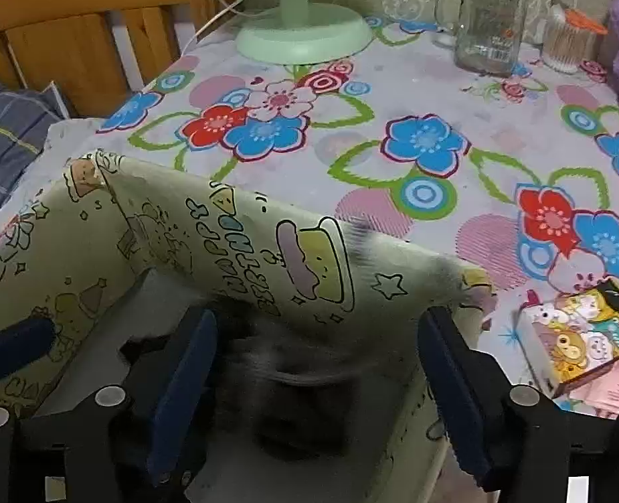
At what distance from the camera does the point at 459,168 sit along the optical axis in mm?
304

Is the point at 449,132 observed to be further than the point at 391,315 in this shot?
Yes

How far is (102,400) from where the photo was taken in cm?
7.1

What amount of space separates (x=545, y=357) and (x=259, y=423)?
145mm

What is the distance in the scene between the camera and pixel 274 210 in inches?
6.08

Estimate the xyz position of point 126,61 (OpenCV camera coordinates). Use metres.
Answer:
(-0.376, -0.377, 0.713)

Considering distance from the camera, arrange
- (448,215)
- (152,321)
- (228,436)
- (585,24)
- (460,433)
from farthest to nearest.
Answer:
(585,24) > (448,215) > (152,321) > (228,436) > (460,433)

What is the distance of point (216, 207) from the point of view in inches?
6.51

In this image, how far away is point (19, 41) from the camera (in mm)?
720

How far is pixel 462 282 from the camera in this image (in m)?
0.132

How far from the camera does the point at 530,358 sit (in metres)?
0.198

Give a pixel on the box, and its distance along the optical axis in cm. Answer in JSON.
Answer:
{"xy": [197, 232], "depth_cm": 18.1}

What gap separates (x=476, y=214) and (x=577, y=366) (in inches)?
5.35

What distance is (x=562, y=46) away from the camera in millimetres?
385

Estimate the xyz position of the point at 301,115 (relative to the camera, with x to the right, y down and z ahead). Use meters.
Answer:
(-0.008, -0.123, 0.361)

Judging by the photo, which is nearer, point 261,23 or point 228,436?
point 228,436

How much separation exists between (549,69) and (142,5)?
640 mm

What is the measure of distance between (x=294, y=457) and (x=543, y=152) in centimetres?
31.0
